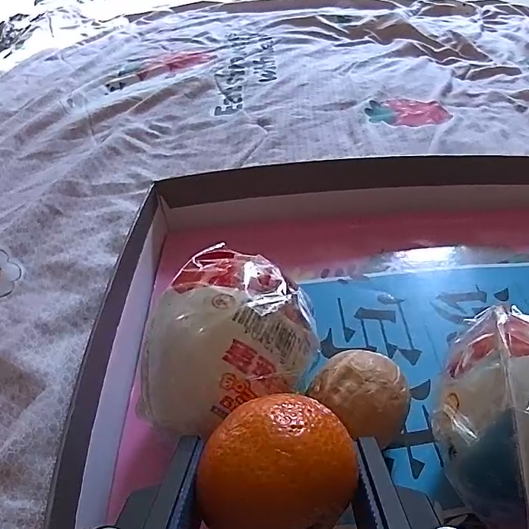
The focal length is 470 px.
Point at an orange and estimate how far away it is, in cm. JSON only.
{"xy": [279, 463], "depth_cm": 9.3}
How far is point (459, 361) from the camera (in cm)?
12.2
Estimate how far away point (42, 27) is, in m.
0.623
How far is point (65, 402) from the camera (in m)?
0.169
